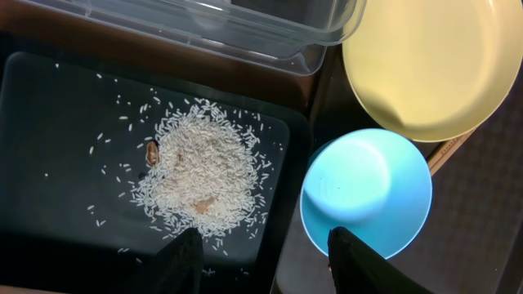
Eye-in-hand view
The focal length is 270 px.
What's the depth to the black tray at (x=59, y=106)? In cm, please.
23
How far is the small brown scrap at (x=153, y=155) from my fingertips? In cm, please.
18
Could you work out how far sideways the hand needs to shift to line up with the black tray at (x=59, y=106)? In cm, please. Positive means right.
-17
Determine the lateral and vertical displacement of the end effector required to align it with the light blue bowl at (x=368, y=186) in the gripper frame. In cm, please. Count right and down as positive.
[11, 8]
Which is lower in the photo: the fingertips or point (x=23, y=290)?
point (x=23, y=290)
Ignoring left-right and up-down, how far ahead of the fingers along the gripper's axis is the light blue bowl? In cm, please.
16
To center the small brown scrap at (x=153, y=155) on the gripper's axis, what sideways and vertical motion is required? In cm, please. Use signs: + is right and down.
[-10, 4]
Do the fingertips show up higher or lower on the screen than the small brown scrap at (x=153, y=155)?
lower
